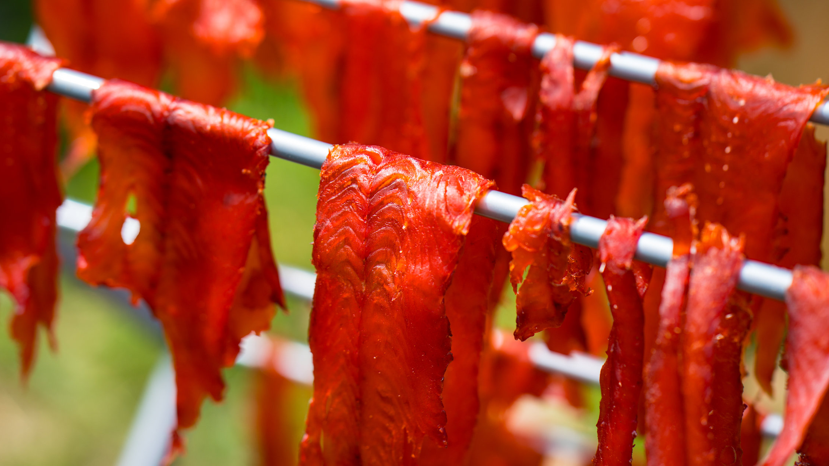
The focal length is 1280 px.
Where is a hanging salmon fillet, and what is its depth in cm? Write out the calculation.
Pixel: (184, 228)
Opposite edges: (153, 91), (219, 397)
Size in the image = sqrt((219 - 153)^2 + (397 - 91)^2) = 313 px
Actual size: about 13.0 cm
Distance from the camera = focal length * actual size / size in the image = 1280 * 13.0 / 313 = 53.2 cm
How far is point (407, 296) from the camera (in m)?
0.490
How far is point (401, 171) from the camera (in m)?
0.484
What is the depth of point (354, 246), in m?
0.493
